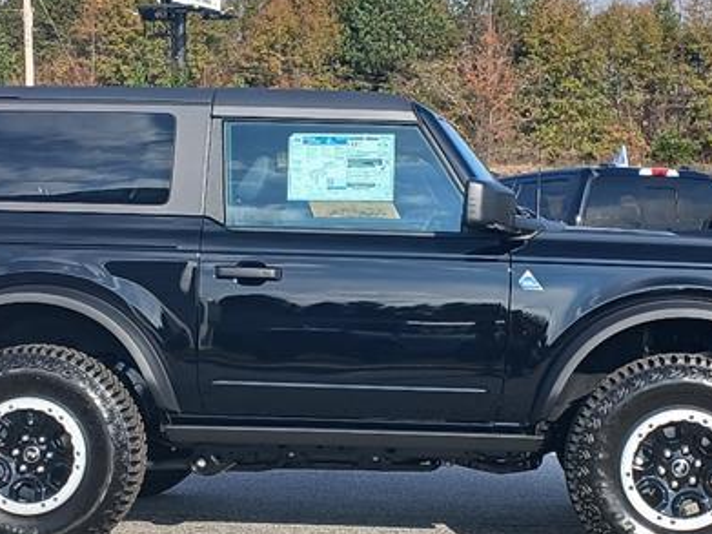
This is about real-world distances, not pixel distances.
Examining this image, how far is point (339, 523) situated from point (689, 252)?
2.20 m

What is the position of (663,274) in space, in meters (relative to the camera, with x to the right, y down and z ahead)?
(1.31, 0.03, 5.12)

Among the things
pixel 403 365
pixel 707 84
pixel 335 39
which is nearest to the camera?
pixel 403 365

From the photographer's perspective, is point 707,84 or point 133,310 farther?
point 707,84

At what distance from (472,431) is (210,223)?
1.47 metres

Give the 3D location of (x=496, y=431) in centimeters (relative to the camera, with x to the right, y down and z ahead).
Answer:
(62, 72, 524)

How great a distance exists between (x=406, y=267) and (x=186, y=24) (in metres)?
42.6

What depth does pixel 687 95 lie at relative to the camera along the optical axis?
141 feet

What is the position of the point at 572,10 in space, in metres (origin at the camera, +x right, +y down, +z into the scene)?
(8.44, -9.99, 47.02)

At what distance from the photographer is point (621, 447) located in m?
5.12

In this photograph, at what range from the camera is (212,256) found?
5.21 meters

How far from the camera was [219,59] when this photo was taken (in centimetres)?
4922

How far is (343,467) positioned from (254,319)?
0.84 m

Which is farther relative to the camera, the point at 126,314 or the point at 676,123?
the point at 676,123

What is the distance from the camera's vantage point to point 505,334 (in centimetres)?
512

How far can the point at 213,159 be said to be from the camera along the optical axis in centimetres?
536

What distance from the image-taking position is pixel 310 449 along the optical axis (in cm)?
534

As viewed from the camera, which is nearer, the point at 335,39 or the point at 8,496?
the point at 8,496

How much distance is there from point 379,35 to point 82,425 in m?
44.0

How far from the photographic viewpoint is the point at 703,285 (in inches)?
201

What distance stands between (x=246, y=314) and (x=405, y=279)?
70 cm

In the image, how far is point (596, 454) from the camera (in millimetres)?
5111

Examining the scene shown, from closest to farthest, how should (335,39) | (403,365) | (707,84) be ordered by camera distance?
(403,365) < (707,84) < (335,39)
